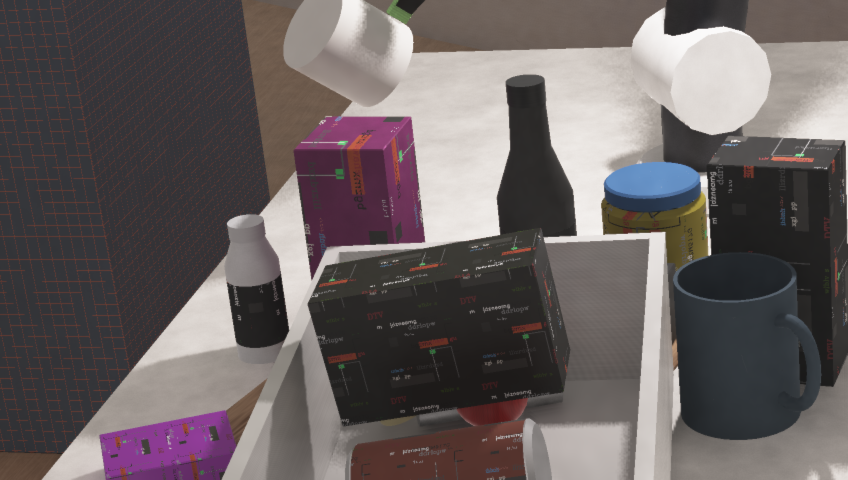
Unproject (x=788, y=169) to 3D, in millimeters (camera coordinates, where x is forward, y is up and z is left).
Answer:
(1383, 51, -264)

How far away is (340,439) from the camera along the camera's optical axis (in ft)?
4.697

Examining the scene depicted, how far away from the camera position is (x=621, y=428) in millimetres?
1402

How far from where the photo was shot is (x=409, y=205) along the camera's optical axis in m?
1.535

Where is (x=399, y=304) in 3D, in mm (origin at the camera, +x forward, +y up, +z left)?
(1263, -43, 16)

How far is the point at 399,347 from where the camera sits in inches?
50.19

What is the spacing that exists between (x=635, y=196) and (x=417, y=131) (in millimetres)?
574

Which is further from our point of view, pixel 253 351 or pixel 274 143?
pixel 274 143

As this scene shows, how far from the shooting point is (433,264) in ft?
4.206

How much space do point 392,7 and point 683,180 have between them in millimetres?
292

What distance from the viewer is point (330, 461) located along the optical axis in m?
1.402

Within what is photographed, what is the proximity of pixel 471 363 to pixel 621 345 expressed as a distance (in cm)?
22.6

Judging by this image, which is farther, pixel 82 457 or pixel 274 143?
pixel 274 143

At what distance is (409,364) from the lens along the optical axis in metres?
1.279

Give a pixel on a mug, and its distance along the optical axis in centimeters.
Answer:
(741, 346), 135.0 centimeters

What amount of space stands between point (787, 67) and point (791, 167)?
792mm

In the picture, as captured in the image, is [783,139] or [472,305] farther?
[783,139]

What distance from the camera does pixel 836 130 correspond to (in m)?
1.946
